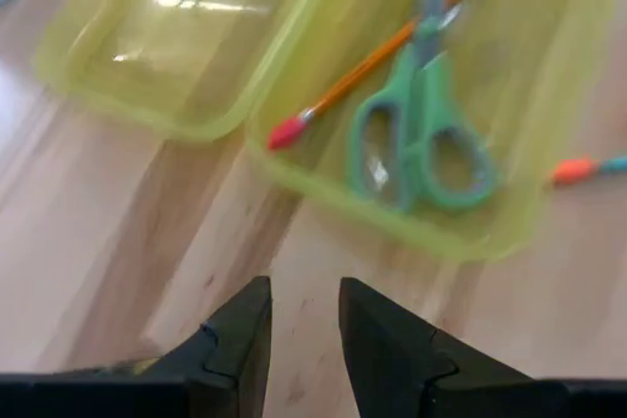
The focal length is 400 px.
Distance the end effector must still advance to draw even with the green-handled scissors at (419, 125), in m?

0.127 m

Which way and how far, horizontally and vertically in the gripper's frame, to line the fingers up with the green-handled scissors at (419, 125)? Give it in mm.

67 mm to the right / 33 mm up

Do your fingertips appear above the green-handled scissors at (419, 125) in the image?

no

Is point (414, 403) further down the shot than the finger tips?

yes

